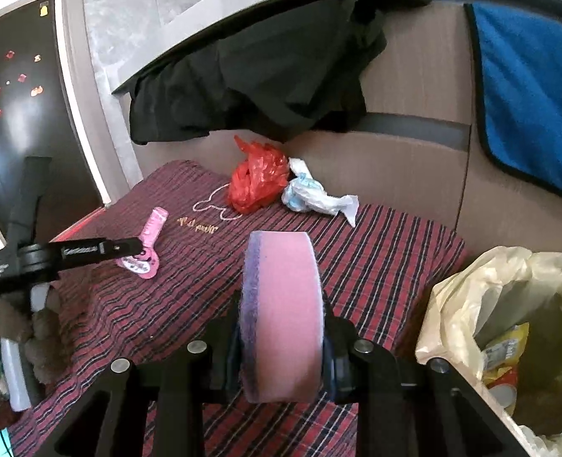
(1) What's the camera's distance to pixel x=244, y=75, in centimeters? No need to be exact. Tell me briefly.
Solution: That's 29 cm.
(2) How far does the camera sit from pixel x=347, y=316, in centimeters? No need to be exact. Tell me briefly.
Solution: That's 20 cm.
(3) How much extra distance from the camera does pixel x=261, y=184 have compared with pixel x=283, y=358, in centimeters? No need to be exact. Tell me briefly.
Solution: My estimate is 25 cm.
